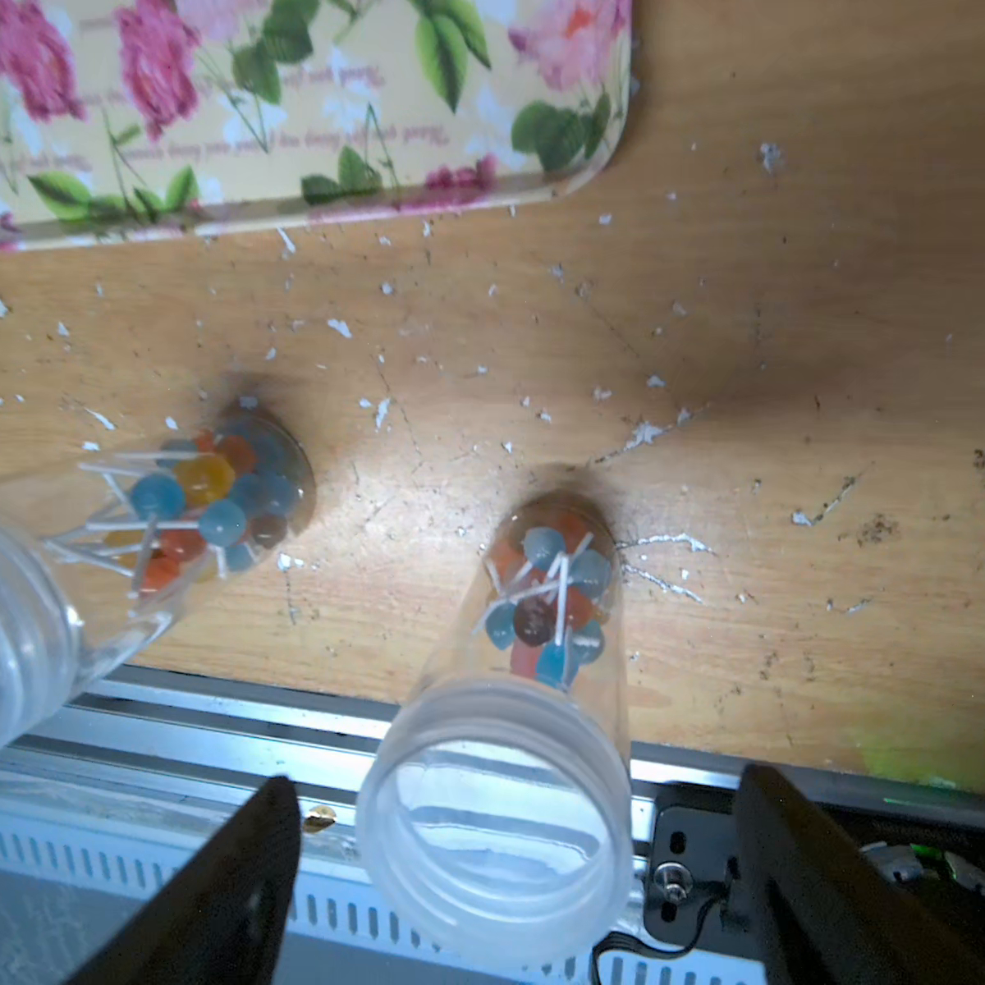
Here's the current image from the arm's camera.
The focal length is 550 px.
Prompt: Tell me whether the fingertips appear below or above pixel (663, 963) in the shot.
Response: above

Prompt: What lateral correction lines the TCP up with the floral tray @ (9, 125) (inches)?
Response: left: 7.2 in

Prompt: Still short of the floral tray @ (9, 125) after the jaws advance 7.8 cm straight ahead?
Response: yep

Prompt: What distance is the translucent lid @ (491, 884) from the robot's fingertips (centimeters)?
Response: 3.1 cm

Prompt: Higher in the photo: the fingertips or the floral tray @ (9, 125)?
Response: the floral tray @ (9, 125)

